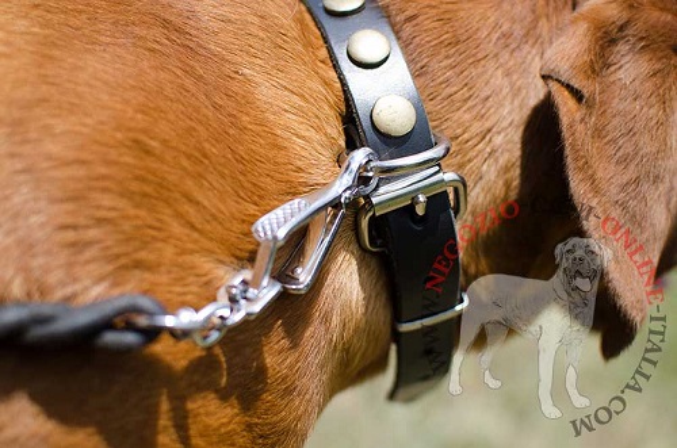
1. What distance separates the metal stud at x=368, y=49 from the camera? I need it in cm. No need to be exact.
I'd estimate 44 cm.
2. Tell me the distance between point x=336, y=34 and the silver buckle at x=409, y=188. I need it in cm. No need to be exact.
approx 6 cm
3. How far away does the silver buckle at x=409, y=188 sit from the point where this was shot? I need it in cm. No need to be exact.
Somewhere near 44 cm.
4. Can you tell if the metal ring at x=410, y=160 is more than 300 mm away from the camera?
yes
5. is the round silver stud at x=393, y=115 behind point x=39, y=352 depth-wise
yes
